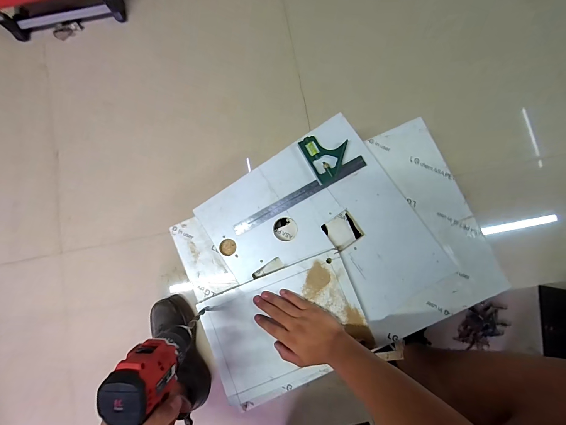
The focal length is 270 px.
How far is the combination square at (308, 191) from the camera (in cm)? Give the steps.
Edges: (233, 228), (362, 156)
Real size ≈ 30.9 cm
Size in the image = √((362 − 233)² + (228 − 156)²) = 148 px
Distance = focal length × real size ÷ size in the image = 270 × 30.9 ÷ 148 = 56.4 cm
